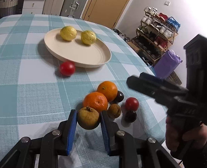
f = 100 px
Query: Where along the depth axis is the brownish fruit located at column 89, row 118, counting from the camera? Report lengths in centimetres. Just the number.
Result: 11.7
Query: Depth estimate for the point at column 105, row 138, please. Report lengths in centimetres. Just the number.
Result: 8.1
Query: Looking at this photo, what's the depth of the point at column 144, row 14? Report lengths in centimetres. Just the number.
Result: 201.4
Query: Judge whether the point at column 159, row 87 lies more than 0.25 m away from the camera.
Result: No.
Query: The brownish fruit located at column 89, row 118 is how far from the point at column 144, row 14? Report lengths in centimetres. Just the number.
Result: 280.2
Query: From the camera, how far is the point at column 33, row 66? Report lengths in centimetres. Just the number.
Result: 20.4
